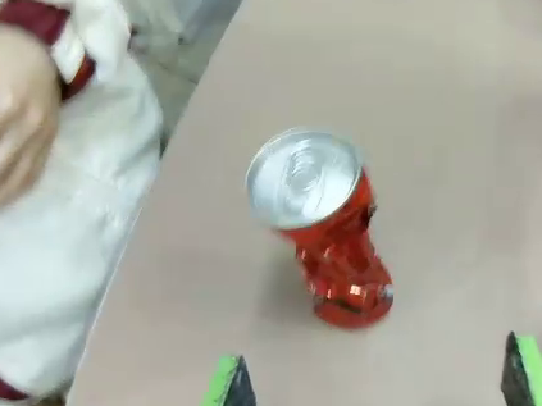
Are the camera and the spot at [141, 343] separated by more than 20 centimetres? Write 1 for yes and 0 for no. 1
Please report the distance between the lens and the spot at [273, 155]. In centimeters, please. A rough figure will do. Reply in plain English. Estimated at 21 centimetres.
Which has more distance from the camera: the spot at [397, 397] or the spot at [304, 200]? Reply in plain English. That's the spot at [397, 397].
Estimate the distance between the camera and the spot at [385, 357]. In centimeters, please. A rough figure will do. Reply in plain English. It's 26 centimetres away.
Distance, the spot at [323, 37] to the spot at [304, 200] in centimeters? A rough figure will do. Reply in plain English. Looks like 28 centimetres.
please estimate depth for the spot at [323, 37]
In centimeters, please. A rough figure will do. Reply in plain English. About 42 centimetres from the camera.
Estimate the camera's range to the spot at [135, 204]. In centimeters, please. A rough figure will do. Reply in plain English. Looks like 39 centimetres.
